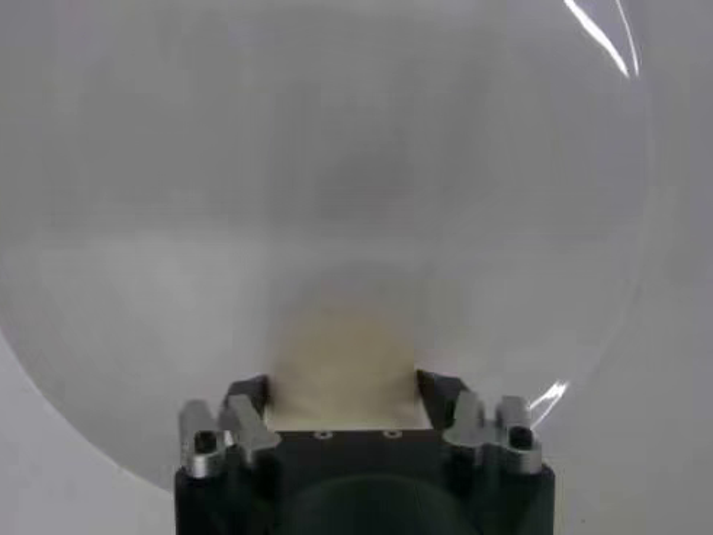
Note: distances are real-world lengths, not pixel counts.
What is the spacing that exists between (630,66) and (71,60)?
9.87 inches

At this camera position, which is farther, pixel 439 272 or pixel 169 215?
pixel 439 272

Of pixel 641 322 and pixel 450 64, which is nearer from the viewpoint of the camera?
pixel 450 64

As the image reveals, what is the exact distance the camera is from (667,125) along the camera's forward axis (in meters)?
0.264

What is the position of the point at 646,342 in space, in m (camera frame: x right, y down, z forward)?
(0.165, 0.043, 0.281)

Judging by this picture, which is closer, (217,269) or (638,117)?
(217,269)

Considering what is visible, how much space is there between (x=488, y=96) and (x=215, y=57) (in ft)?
0.415

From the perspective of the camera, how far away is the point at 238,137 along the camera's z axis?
0.210m

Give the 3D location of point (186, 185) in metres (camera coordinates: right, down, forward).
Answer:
(-0.075, -0.036, 0.207)

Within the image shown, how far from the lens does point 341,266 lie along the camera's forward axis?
22.9 cm

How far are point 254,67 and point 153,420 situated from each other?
0.164 meters

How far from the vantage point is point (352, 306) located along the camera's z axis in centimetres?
23.1

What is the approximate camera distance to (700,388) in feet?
0.983

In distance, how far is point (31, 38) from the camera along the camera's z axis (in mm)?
175

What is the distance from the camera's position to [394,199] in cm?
23.0

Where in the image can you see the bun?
[343, 356]

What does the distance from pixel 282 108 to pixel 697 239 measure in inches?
9.45

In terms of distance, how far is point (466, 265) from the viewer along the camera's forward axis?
243 millimetres
